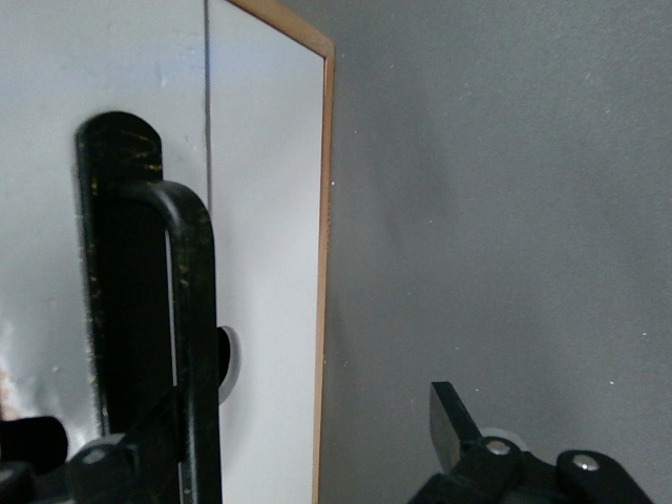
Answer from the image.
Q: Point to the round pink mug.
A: I don't see the round pink mug anywhere in the frame.
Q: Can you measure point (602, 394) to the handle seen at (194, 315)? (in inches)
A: 8.9 inches
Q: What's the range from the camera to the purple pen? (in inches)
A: No purple pen in view, so I can't say.
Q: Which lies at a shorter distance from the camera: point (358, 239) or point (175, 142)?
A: point (175, 142)
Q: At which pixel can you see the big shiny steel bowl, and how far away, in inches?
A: I can't see the big shiny steel bowl here.
